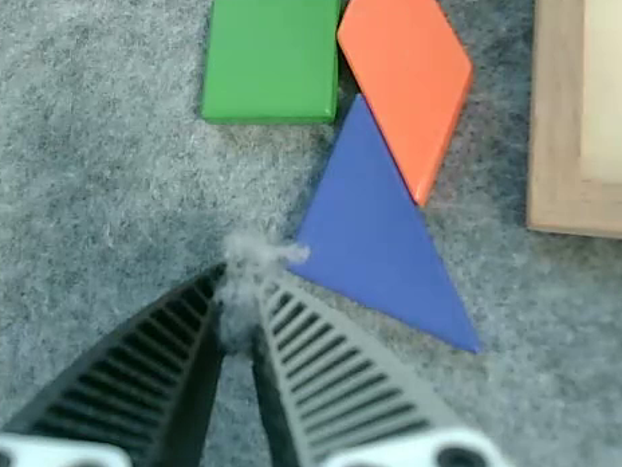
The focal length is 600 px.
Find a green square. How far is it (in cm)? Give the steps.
Pixel: (271, 57)
Endpoints: (202, 53), (338, 57)
Size in pixels = √((338 − 202)² + (57 − 53)²) = 136 px
Physical size ≈ 3.8 cm
Distance from the camera = focal length × physical size ÷ size in pixels = 600 × 3.8 ÷ 136 = 16.8 cm
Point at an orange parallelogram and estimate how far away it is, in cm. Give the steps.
Pixel: (406, 73)
Endpoints: (358, 85), (456, 37)
Size in pixels = √((456 − 358)² + (85 − 37)²) = 109 px
Physical size ≈ 2.5 cm
Distance from the camera = focal length × physical size ÷ size in pixels = 600 × 2.5 ÷ 109 = 13.8 cm
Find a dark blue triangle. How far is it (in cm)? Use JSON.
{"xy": [373, 246], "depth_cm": 13.9}
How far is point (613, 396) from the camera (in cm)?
12.4
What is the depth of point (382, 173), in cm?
14.2
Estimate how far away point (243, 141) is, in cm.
16.7
